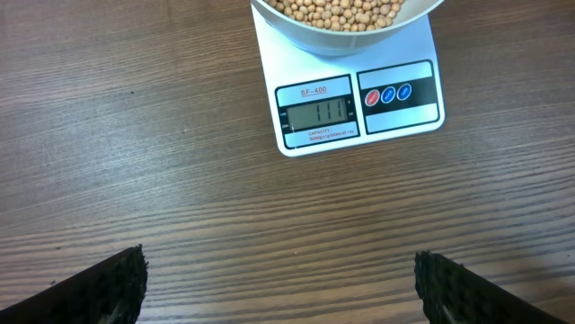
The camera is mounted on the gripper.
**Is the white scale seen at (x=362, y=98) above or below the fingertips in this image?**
Above.

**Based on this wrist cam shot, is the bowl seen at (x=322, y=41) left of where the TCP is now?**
No.

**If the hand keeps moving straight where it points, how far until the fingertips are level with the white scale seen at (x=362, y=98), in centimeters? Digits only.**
18.5

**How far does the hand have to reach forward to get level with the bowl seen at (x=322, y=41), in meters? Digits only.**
0.137

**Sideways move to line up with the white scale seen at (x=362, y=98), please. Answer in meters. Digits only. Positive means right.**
+0.065

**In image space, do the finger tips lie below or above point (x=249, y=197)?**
Below.

